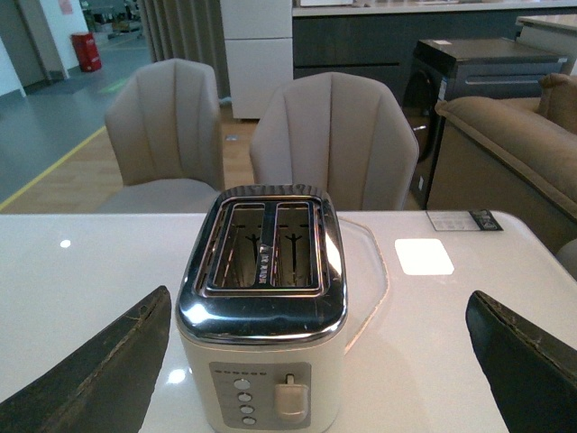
the surface at (515, 230) depth value: 707 mm.
Euclidean distance the surface at (497, 217) to the toaster at (262, 308): 641 mm.
